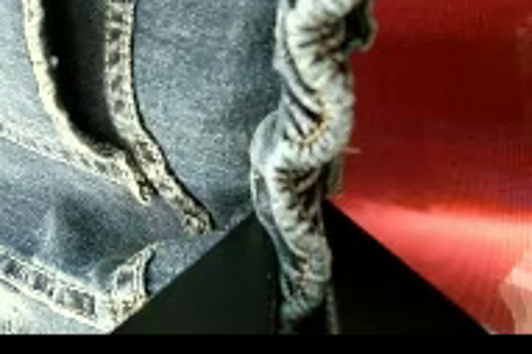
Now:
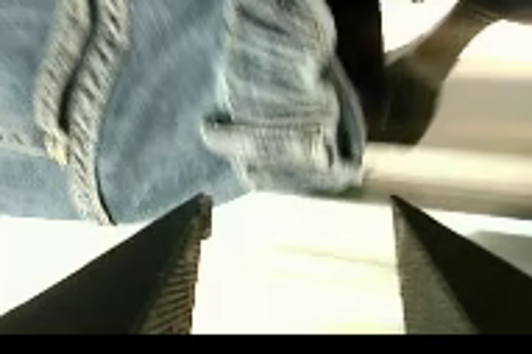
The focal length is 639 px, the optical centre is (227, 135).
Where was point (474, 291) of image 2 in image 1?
on the gripper
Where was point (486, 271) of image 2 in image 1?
on the gripper
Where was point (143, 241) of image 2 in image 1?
on the gripper
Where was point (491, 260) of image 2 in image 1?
on the gripper
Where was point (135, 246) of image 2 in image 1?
on the gripper
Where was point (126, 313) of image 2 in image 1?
on the gripper
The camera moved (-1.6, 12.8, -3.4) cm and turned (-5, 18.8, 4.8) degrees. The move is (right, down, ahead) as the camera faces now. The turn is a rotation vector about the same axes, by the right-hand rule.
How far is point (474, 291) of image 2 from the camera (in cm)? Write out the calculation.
Same point in image 1: it moves with the camera, so can't triangulate
Estimated depth ~ 11.1 cm
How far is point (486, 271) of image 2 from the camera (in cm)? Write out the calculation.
Same point in image 1: it moves with the camera, so can't triangulate
Estimated depth ~ 11.8 cm
